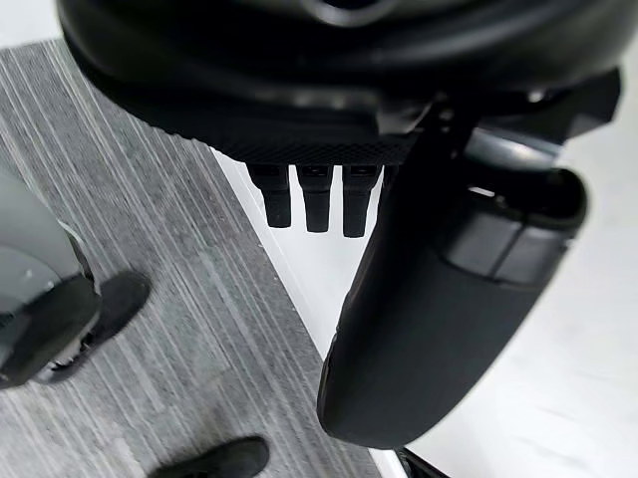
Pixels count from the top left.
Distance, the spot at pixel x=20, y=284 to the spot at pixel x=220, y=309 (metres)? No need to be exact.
0.38 metres
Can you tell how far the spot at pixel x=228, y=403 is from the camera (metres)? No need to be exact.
0.52 metres
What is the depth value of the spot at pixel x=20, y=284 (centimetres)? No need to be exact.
16 centimetres
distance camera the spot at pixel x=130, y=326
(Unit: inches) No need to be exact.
19 inches
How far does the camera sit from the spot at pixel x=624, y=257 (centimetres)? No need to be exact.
12 centimetres
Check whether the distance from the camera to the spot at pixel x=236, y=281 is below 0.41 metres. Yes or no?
no
